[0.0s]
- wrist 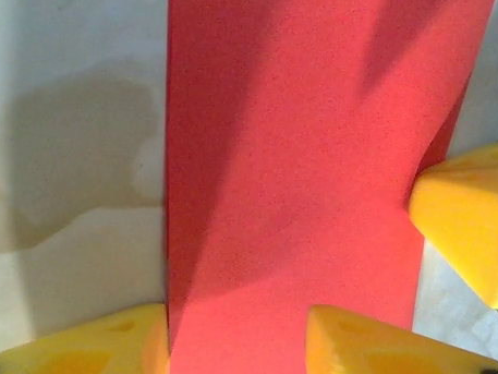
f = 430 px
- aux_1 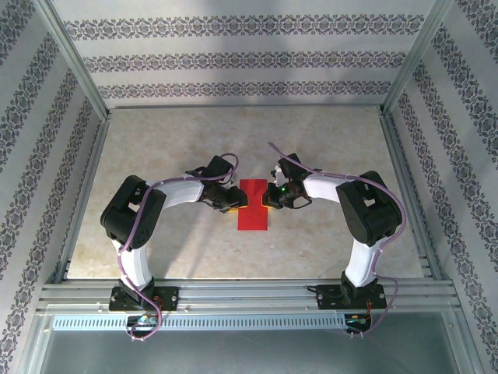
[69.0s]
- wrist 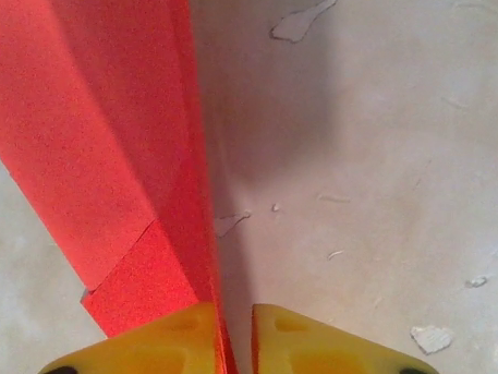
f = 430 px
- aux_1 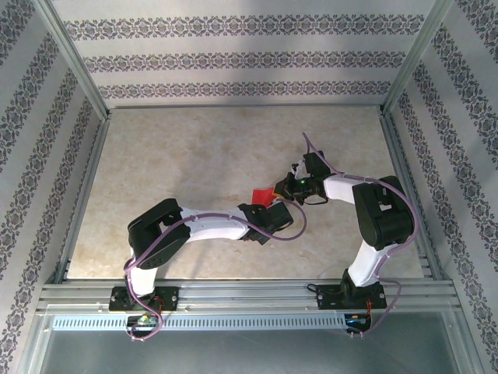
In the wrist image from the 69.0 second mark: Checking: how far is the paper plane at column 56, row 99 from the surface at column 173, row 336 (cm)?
8 cm or so.

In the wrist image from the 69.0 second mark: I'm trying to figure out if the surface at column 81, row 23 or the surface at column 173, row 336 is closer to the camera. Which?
The surface at column 173, row 336, by the look of it.

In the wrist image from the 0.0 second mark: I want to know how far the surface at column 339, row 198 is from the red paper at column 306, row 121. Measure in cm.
Looks like 3 cm.

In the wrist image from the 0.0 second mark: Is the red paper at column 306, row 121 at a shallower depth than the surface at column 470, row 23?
yes

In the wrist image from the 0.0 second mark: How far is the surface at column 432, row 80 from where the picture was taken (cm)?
Around 12 cm.

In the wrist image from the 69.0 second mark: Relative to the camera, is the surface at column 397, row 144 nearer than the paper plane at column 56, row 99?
yes

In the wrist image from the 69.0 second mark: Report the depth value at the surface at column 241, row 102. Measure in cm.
The depth is 11 cm.

